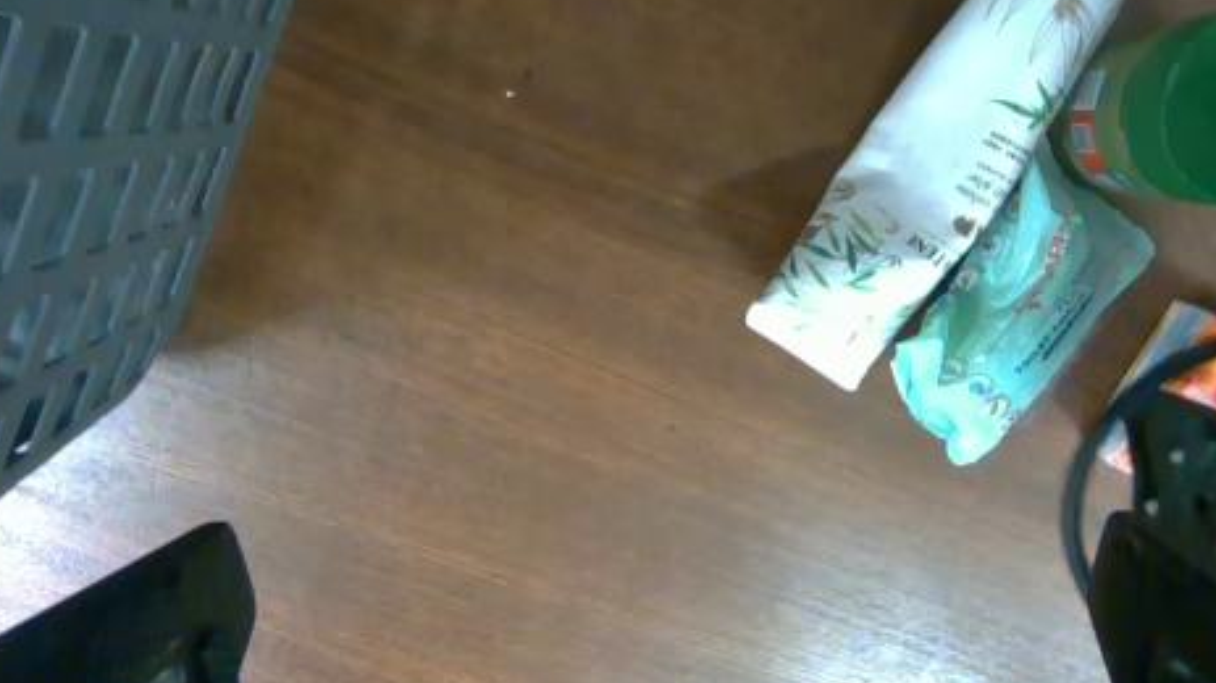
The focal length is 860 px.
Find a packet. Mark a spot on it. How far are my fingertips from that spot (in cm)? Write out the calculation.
Where the fingertips would meet: at (668, 566), depth ≈ 9.5 cm
Packet: at (1057, 258), depth ≈ 32.4 cm
Ahead = object depth − fingertip depth = 32.4 − 9.5 = 22.9 cm
Right of the fingertips ≈ 14.6 cm
Down from the fingertips ≈ -3.6 cm
Total distance = √(ahead² + right² + down²) = √(22.9² + 14.6² + (-3.6)²) = 27.4 cm
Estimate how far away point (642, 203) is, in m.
0.361
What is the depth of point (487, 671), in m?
0.391
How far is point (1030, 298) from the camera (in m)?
0.324
